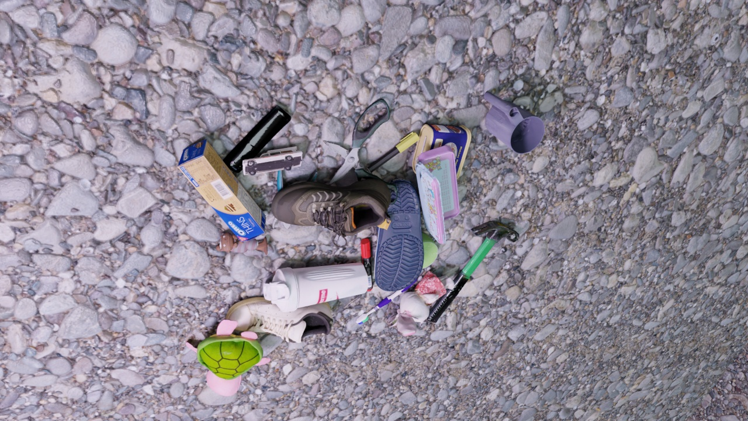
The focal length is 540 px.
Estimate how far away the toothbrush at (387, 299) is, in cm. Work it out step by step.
Edges: (357, 323), (416, 279)
Actual span parallel to the image plane ≈ 18.5 cm
Span in pixels = √((416 - 357)² + (323 - 279)²) = 74 px
Distance from the camera = focal length × actual span / span in pixels = 540 × 18.5 / 74 = 135.0 cm
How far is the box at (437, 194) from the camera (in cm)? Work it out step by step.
Edges: (434, 148), (442, 244)
Actual span parallel to the image plane ≈ 20.0 cm
Span in pixels = √((442 - 434)² + (244 - 148)²) = 96 px
Distance from the camera = focal length × actual span / span in pixels = 540 × 20.0 / 96 = 112.5 cm
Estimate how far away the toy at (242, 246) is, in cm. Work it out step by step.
Edges: (220, 240), (267, 248)
Actual span parallel to the image plane ≈ 9.7 cm
Span in pixels = √((267 - 220)² + (248 - 240)²) = 48 px
Distance from the camera = focal length × actual span / span in pixels = 540 × 9.7 / 48 = 109.1 cm
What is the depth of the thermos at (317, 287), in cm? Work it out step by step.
Edges: (263, 293), (369, 277)
Actual span parallel to the image plane ≈ 23.4 cm
Span in pixels = √((369 - 263)² + (293 - 277)²) = 107 px
Distance from the camera = focal length × actual span / span in pixels = 540 × 23.4 / 107 = 118.1 cm
